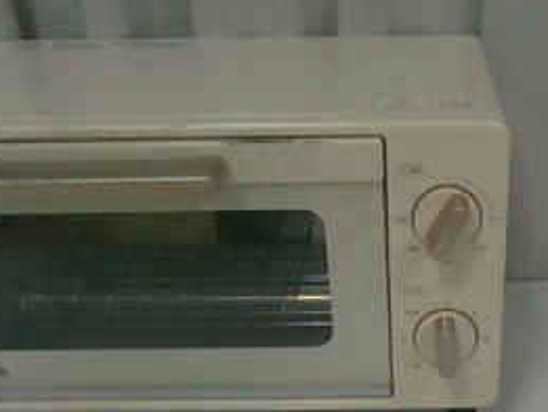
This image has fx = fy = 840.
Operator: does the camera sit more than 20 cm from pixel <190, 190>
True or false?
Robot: True.
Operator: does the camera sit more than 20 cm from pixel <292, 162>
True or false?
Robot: True.
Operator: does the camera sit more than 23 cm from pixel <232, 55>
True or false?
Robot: True.
